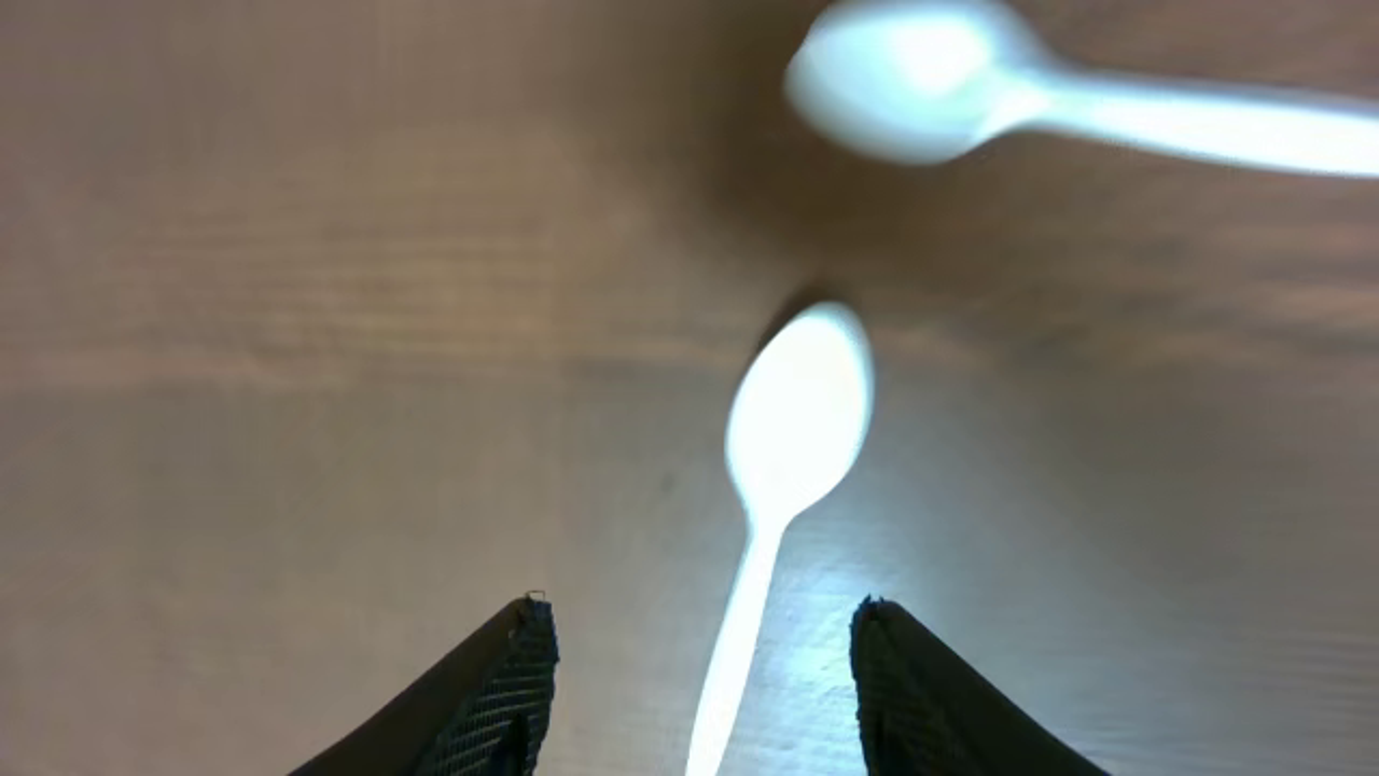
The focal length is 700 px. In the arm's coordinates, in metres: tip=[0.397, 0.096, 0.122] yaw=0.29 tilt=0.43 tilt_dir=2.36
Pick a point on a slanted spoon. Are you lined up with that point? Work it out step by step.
Slanted spoon: pixel (787, 464)
Where the gripper would land: (779, 464)
Gap right in the image ≈ 0.002 m
Gap up in the image ≈ 0.000 m
Image right, in the arm's axes = (cos(yaw), sin(yaw)) = (cos(0.29), sin(0.29)) = (0.958, 0.286)
Image up, in the arm's axes = (-sin(yaw), cos(yaw)) = (-0.286, 0.958)
Move = gap right × image right + gap up × image up = 0.002 × (0.958, 0.286) + 0.000 × (-0.286, 0.958) = (0.002, 0.001) m
Goal = tip + move = (0.397, 0.096) + (0.002, 0.001) = (0.399, 0.097) m
Length of the move = √(0.002² + 0.001²) = 0.002 m
Lined up (within 0.02 m)? 0.002 < 0.02, so yes
